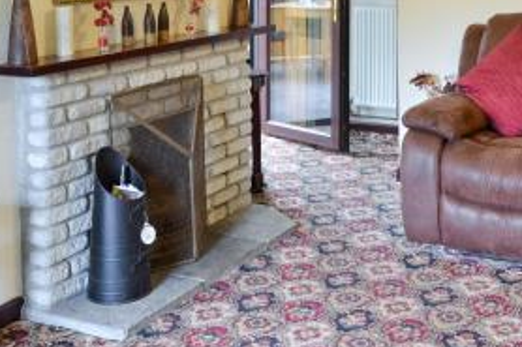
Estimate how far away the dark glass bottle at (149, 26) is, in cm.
412.1
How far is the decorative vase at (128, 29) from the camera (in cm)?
397.8
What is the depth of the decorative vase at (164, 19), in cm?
419.1
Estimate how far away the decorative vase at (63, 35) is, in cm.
360.0
